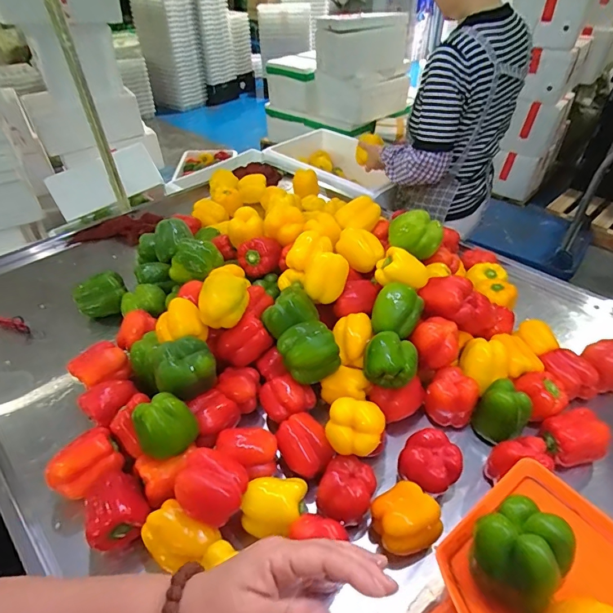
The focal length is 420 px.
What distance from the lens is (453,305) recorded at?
69.9 cm

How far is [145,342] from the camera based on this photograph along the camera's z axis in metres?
0.73

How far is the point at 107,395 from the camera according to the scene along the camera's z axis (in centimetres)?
68.3

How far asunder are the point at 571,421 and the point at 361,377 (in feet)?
1.07

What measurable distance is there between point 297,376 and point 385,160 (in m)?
0.81

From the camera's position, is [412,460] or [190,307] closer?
[412,460]

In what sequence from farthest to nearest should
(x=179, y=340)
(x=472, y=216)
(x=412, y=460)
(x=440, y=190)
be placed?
(x=472, y=216), (x=440, y=190), (x=179, y=340), (x=412, y=460)

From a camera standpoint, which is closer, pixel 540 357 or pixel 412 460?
pixel 412 460

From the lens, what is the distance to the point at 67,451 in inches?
24.00

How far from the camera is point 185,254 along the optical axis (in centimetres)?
84.3

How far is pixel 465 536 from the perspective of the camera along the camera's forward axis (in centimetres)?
46.2

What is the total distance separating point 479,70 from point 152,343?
3.184 ft

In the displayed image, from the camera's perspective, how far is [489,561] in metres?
0.39

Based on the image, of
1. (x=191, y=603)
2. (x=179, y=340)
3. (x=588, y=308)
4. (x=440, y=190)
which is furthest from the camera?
(x=440, y=190)

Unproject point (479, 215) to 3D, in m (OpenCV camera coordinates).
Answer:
(0.561, -0.295, 1.356)

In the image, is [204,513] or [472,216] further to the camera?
[472,216]

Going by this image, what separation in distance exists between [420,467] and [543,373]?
29.9 centimetres

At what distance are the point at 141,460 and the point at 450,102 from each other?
1.04 metres

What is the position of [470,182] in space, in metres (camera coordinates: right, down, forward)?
(0.483, -0.364, 1.228)

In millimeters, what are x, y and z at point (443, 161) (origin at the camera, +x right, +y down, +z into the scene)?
(375, -398, 1147)

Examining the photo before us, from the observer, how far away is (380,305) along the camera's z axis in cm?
72.0

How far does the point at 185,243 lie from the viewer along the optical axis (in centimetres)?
84.8

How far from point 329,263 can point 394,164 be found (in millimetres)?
630
